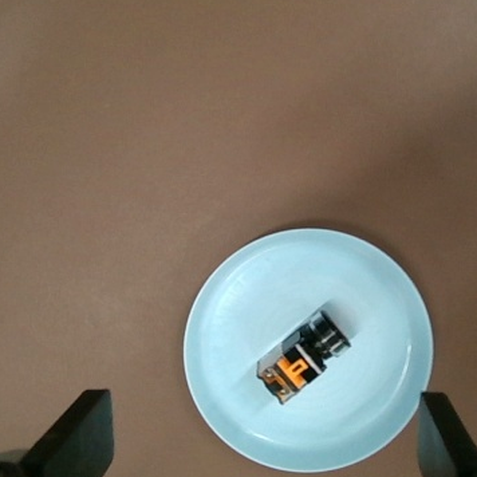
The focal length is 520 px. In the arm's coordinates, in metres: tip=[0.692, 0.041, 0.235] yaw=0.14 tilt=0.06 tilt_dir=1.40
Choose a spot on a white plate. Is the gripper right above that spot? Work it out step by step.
White plate: at (282, 278)
Going straight down, the gripper lands at: (280, 296)
Offset right in the image ~ 0.001 m
Offset up in the image ~ 0.014 m
Image right, in the arm's axes = (cos(yaw), sin(yaw)) = (cos(0.14), sin(0.14)) = (0.990, 0.140)
Image up, in the arm's axes = (-sin(yaw), cos(yaw)) = (-0.140, 0.990)
Move = offset right * image right + offset up * image up = 0.001 * (0.990, 0.140) + 0.014 * (-0.140, 0.990) = (-0.001, 0.014) m
New position = tip + move = (0.692, 0.041) + (-0.001, 0.014) = (0.691, 0.055) m
Distance to move = sqrt((-0.001)**2 + 0.014**2) = 0.014 m
Lined up (within 0.02 m)? 0.014 < 0.02, so yes
